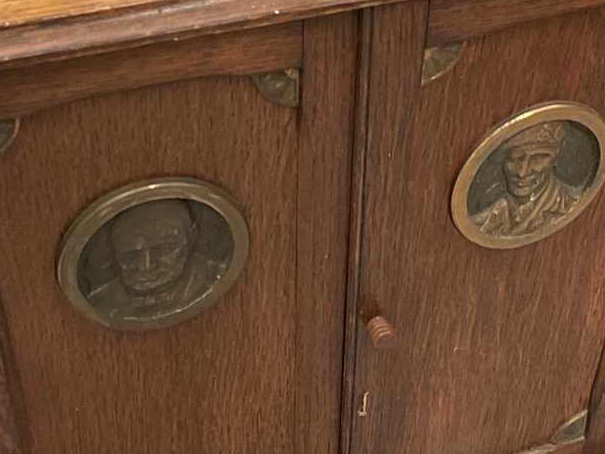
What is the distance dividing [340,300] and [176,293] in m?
0.19

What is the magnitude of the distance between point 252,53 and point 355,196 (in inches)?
8.3

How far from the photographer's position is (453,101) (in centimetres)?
116

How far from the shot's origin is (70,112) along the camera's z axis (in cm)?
103

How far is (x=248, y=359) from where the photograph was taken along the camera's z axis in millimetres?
1295

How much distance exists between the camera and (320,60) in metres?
1.07

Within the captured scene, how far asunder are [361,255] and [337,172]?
4.6 inches

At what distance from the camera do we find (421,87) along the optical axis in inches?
44.3

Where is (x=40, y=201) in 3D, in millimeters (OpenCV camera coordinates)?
(-233, -23, 1072)

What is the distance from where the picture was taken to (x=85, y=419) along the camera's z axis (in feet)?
4.16

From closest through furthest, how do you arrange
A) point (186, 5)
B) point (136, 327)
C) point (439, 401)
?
point (186, 5) < point (136, 327) < point (439, 401)

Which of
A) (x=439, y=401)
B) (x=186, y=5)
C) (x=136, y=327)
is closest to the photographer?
(x=186, y=5)

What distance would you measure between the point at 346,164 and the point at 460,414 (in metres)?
0.46

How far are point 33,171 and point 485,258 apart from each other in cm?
52

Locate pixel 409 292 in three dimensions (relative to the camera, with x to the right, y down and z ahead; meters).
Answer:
(0.12, 0.07, 1.30)

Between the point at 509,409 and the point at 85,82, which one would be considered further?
the point at 509,409

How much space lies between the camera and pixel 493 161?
122 centimetres

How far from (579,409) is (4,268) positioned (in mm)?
818

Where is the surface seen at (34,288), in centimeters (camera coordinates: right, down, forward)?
(-25, 6, 114)

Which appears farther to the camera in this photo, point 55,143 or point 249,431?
point 249,431

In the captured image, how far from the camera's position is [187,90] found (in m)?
1.05

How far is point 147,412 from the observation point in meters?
1.29

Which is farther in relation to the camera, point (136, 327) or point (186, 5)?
point (136, 327)
